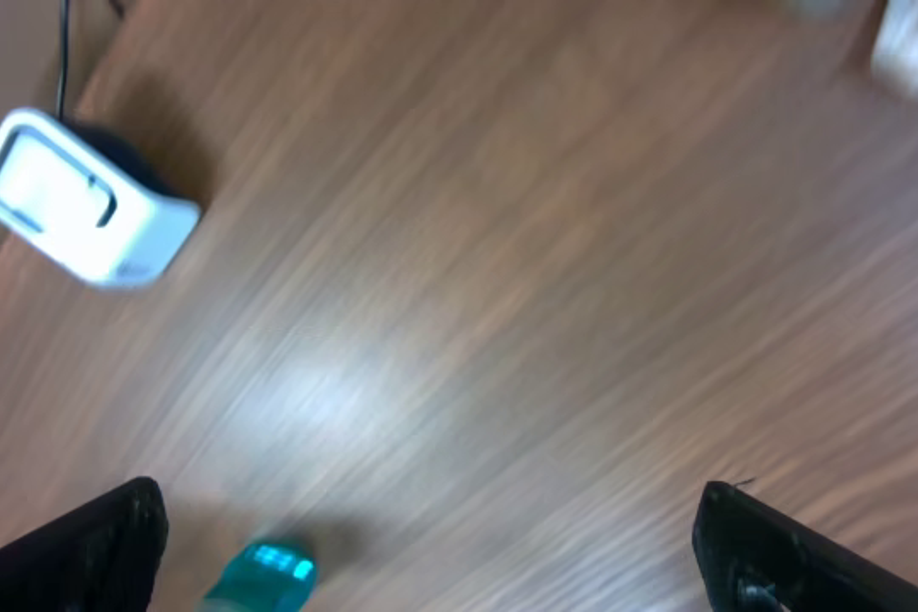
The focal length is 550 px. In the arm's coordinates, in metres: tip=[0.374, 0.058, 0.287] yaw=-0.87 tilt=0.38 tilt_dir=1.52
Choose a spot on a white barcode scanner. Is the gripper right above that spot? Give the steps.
White barcode scanner: pixel (70, 187)
Going straight down, the gripper lands at: (556, 286)
Offset right in the picture ≈ -0.336 m
Offset up in the picture ≈ 0.065 m
Picture right, in the arm's axes = (cos(yaw), sin(yaw)) = (cos(-0.87), sin(-0.87)) = (0.645, -0.764)
Picture up, in the arm's axes = (-sin(yaw), cos(yaw)) = (0.764, 0.645)
Move = offset right × picture right + offset up × picture up = -0.336 × (0.645, -0.764) + 0.065 × (0.764, 0.645) = (-0.167, 0.299) m
New position = tip + move = (0.374, 0.058) + (-0.167, 0.299) = (0.207, 0.357) m
Distance to move = √((-0.167)² + 0.299²) = 0.342 m
Lined up (within 0.02 m)? 0.342 ≥ 0.02, so no
